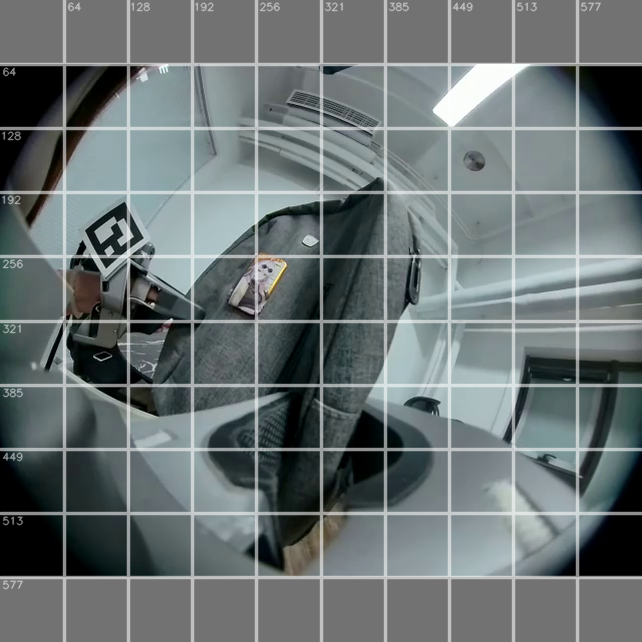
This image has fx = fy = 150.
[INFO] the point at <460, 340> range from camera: 1189 mm
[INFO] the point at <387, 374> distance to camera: 1531 mm
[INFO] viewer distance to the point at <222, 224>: 1168 mm
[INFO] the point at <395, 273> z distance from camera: 84 mm
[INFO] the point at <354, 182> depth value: 1231 mm
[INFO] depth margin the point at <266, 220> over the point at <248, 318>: 86 mm
